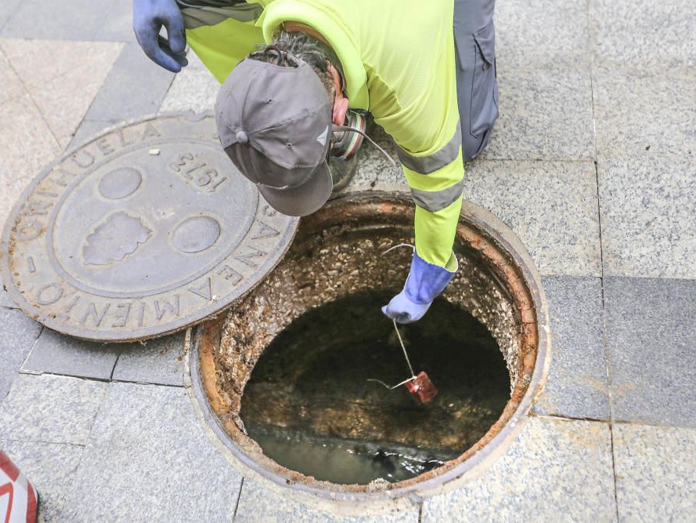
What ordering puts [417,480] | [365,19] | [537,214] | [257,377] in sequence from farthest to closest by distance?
[257,377] → [537,214] → [417,480] → [365,19]

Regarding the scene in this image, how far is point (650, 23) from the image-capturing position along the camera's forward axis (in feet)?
11.9

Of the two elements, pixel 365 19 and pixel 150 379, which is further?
pixel 150 379

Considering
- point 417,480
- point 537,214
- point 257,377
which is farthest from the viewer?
point 257,377

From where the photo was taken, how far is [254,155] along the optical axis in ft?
6.59

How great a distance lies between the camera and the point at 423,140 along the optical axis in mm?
2294

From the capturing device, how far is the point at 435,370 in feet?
13.2

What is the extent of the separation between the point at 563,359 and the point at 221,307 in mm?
1490

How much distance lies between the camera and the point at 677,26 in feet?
11.7

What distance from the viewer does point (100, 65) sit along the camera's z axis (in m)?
4.09

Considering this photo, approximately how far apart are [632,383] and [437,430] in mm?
1577

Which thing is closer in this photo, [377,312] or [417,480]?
[417,480]

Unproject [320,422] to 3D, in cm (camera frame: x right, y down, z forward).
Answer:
(-17, 102, 393)

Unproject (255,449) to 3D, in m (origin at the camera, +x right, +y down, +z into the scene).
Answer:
(-0.38, 0.78, 2.57)

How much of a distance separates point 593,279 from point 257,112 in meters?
1.66

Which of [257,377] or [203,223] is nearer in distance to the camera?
[203,223]

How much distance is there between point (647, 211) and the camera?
9.39ft

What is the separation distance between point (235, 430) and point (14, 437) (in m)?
0.93

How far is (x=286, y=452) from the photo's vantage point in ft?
12.1

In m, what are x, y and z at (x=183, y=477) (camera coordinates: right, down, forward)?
(-0.65, 0.85, 2.45)

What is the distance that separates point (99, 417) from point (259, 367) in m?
1.21

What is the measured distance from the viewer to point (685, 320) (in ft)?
8.36

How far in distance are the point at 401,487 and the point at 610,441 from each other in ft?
2.67
